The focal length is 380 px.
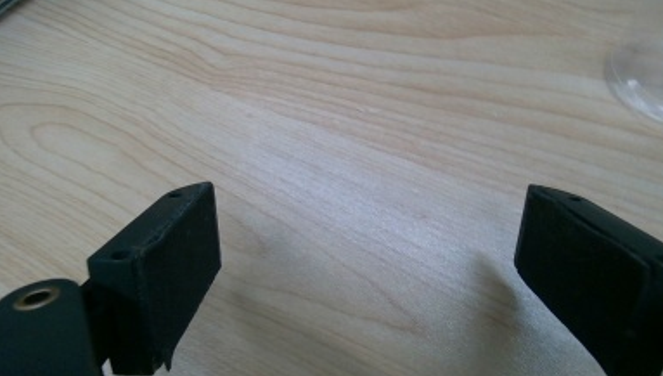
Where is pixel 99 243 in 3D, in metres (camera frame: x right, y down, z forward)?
(-0.072, 0.017, 0.116)

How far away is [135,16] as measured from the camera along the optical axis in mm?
171

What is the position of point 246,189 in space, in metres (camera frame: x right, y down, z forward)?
(-0.028, 0.001, 0.123)

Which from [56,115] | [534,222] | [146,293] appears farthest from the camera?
[56,115]

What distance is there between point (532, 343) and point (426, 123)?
7.6 cm

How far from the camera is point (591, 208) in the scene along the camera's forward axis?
7.6cm

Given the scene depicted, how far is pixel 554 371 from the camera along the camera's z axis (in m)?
0.093

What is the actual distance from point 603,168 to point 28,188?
19.2 cm

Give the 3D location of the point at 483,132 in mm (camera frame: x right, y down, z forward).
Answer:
(53, -19, 131)

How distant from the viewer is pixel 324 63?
151mm

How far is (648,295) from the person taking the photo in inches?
2.35

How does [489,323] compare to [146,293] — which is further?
[489,323]

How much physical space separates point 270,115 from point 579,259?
0.343 ft

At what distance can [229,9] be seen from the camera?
0.170 meters

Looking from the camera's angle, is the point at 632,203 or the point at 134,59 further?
the point at 134,59

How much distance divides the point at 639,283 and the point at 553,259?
0.020m

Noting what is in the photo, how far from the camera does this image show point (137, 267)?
0.062 metres

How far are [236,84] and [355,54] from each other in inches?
1.94

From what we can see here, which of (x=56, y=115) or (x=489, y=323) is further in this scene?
(x=56, y=115)

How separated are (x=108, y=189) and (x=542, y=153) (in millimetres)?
146

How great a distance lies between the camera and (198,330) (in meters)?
0.102

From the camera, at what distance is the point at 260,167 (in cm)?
12.7

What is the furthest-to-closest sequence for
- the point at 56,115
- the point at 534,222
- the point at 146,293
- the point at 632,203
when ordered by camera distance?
1. the point at 56,115
2. the point at 632,203
3. the point at 534,222
4. the point at 146,293
